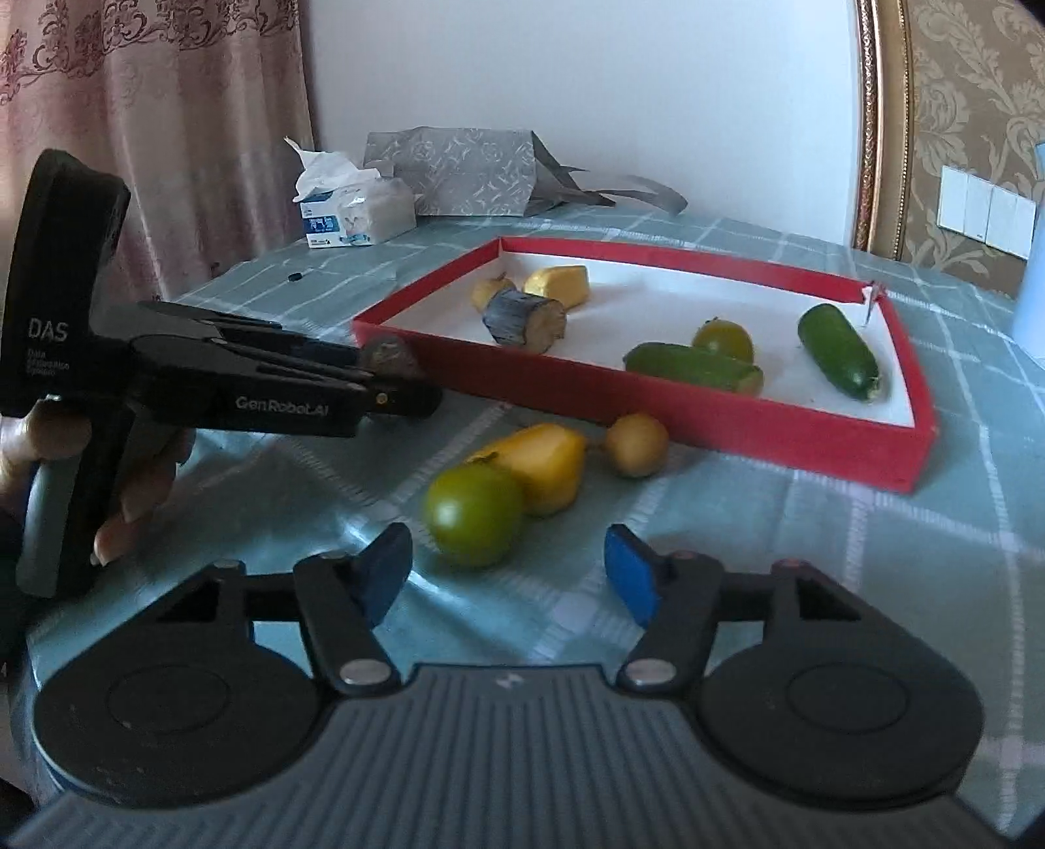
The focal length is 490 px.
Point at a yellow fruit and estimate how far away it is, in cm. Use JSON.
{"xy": [543, 461], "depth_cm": 17.9}
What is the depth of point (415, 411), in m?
0.225
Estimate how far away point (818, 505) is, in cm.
17.1
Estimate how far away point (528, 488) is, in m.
0.176
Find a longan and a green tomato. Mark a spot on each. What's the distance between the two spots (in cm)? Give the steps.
Longan: pixel (635, 445), depth ≈ 18.8 cm
Green tomato: pixel (472, 513), depth ≈ 15.5 cm
Offset across the image ≈ 6.5 cm
Depth offset = 18.8 − 15.5 = 3.3 cm
Straight-line distance = √(offset across the image² + depth offset²) = √(6.5² + 3.3²) = 7.3 cm
